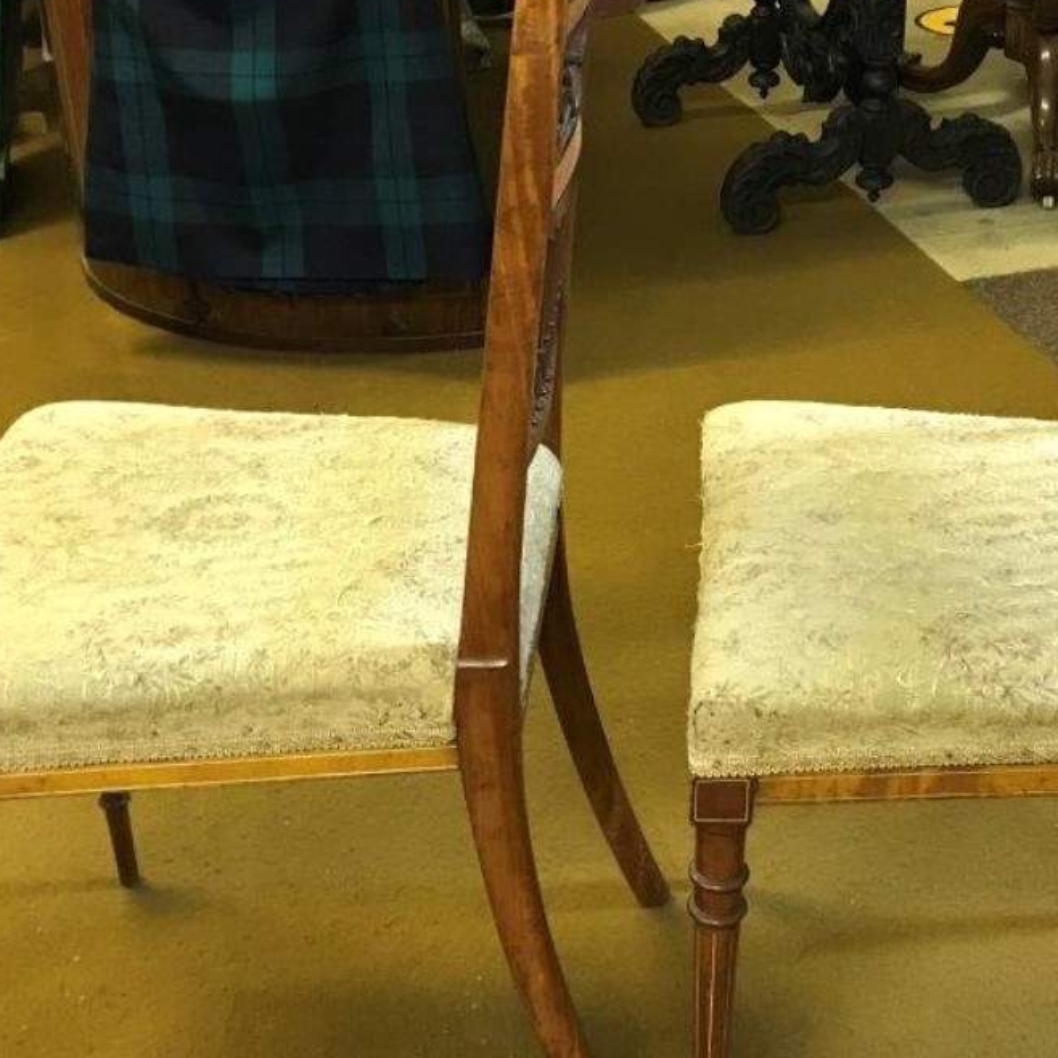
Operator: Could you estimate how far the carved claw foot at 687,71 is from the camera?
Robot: I'd say 392.2 cm.
